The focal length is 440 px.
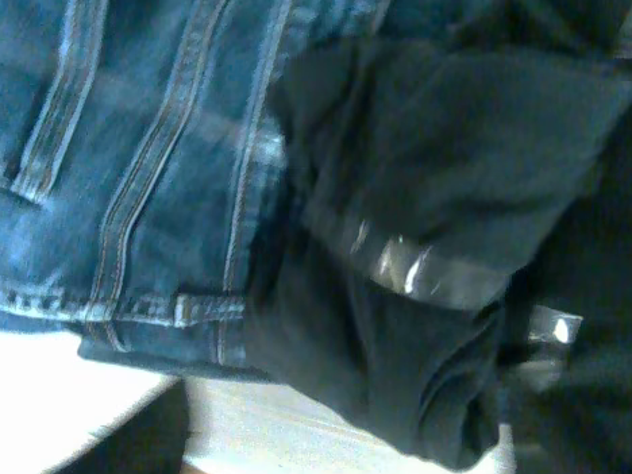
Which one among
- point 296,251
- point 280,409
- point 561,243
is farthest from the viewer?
point 280,409

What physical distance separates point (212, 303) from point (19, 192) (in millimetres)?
90

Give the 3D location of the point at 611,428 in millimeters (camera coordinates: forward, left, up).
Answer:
(140, -97, -63)

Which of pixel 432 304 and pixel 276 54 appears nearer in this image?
pixel 432 304

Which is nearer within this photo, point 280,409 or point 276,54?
point 276,54

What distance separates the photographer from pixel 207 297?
0.198 m

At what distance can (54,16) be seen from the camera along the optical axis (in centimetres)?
17.7

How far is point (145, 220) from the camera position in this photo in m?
0.191

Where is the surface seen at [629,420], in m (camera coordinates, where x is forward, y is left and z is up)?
(0.138, -0.102, -0.060)

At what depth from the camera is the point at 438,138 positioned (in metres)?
0.130

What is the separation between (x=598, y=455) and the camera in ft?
0.196

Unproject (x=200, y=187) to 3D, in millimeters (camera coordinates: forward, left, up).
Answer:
(196, 51, 22)

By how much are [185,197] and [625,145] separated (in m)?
0.165

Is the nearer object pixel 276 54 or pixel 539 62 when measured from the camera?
pixel 539 62

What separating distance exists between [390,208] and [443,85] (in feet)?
0.134

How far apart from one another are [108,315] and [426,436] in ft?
0.457

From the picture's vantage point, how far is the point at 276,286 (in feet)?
0.584

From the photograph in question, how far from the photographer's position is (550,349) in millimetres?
144

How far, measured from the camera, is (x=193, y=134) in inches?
7.63

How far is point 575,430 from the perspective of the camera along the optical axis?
0.219ft

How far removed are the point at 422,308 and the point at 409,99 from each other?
69 millimetres

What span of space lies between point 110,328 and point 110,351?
0.95 inches

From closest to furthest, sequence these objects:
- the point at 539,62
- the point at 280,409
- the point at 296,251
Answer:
the point at 539,62 < the point at 296,251 < the point at 280,409
